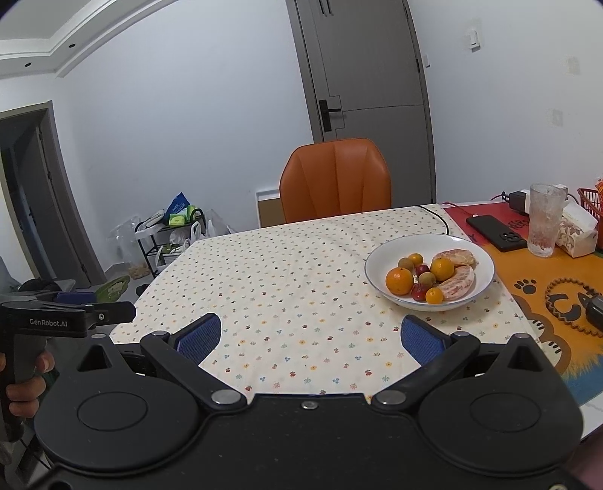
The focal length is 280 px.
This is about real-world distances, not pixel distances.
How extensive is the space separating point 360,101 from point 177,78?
144.7 cm

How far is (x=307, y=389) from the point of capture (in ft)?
0.95

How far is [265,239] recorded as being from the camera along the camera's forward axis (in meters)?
0.71

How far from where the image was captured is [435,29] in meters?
1.20

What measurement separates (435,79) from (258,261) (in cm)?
173.4

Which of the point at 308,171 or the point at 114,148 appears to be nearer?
the point at 308,171

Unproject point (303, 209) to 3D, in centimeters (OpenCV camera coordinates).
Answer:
(-2.9, -16.9, 122.5)

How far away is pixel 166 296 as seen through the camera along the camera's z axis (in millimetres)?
536

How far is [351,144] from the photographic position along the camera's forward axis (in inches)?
46.21

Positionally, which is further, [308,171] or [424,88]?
[424,88]

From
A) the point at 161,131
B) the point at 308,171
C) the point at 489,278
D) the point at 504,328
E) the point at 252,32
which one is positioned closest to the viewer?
the point at 504,328

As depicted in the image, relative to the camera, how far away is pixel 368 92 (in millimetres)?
1765

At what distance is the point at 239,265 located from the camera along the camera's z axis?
0.61 metres

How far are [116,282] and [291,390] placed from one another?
2902 mm

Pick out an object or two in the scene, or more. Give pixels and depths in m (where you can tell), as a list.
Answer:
- white bowl (482, 264): 0.385 m
- frosted glass (545, 221)
- grey door (366, 75): 1.712 m
- black phone (496, 232): 0.502 m
- orange chair (335, 179): 1.218 m

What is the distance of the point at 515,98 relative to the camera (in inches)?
29.89

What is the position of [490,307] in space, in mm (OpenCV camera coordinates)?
(257, 84, 334)

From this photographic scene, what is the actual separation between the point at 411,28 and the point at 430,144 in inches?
36.91
